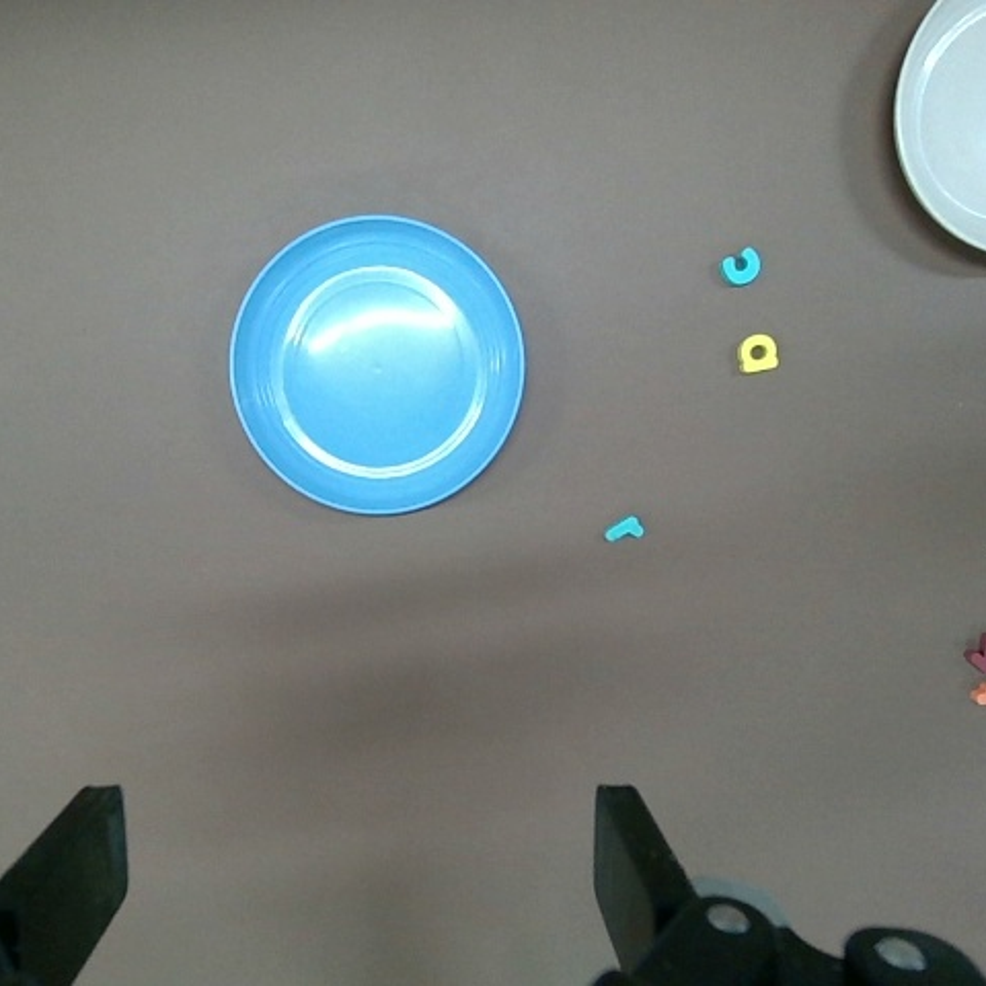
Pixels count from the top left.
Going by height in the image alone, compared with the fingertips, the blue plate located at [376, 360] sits higher.
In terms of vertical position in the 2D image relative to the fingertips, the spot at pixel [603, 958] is further down.
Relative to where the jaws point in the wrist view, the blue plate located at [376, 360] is 0.125 m up.
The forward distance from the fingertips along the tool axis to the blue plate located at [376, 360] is 0.395 m.
